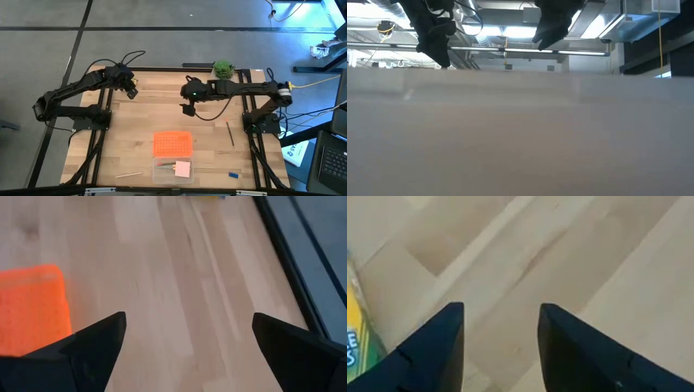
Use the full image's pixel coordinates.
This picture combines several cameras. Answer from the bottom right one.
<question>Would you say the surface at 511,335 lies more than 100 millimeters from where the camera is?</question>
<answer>yes</answer>
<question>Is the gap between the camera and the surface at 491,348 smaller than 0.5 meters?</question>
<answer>yes</answer>
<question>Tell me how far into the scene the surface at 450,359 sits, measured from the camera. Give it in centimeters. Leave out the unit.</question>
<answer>7.6</answer>
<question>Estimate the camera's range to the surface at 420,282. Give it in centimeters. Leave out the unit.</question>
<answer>28.3</answer>
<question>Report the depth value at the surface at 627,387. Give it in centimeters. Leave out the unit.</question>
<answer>6.5</answer>
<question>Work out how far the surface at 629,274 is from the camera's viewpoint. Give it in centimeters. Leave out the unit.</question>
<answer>30.5</answer>
